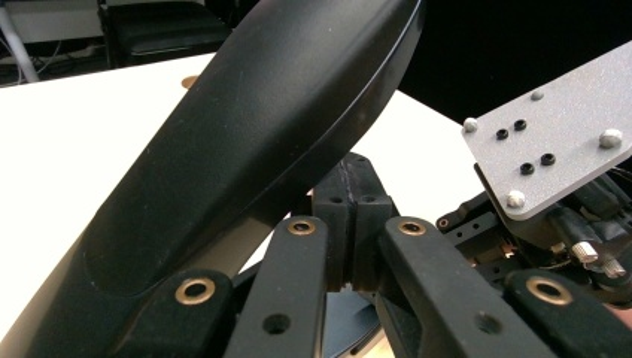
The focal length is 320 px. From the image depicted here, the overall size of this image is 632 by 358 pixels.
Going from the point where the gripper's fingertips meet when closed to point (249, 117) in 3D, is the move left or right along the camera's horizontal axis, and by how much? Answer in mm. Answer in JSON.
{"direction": "left", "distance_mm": 26}

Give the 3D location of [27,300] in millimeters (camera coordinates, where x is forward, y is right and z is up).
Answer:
(204, -183, -77)

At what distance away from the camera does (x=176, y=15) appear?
1159 mm

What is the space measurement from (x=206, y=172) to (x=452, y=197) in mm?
304

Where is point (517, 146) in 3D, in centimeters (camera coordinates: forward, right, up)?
(13.1, 8.2, 1.3)

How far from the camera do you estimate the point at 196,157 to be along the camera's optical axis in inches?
3.09

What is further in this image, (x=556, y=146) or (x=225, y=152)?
(x=556, y=146)

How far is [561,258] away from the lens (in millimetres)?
138

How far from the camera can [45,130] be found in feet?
1.068

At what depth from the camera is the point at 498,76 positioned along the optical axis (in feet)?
2.898

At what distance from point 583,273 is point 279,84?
0.484 ft

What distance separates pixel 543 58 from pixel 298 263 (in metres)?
0.974

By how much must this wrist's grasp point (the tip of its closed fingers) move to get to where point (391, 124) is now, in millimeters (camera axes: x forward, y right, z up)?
(312, 88, 74)

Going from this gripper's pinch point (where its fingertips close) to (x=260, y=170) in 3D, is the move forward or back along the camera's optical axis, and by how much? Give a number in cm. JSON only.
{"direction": "back", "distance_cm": 3.4}

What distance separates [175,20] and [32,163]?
3.356 feet

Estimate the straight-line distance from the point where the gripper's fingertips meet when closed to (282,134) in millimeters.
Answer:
41

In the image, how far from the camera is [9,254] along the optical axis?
225 mm

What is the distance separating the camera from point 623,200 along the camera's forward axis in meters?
0.117

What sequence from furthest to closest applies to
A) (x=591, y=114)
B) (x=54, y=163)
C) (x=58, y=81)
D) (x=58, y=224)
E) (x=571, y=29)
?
(x=571, y=29) → (x=58, y=81) → (x=54, y=163) → (x=58, y=224) → (x=591, y=114)

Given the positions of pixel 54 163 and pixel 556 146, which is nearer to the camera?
pixel 556 146

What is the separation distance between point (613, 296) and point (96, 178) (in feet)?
1.170

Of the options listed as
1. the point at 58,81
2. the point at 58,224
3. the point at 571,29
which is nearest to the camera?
the point at 58,224

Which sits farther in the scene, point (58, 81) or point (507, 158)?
point (58, 81)

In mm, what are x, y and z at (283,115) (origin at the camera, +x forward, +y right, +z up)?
(76, -8, 15)

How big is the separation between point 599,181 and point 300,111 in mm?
118

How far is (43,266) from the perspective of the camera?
0.726 ft

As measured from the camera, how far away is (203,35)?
43.58 inches
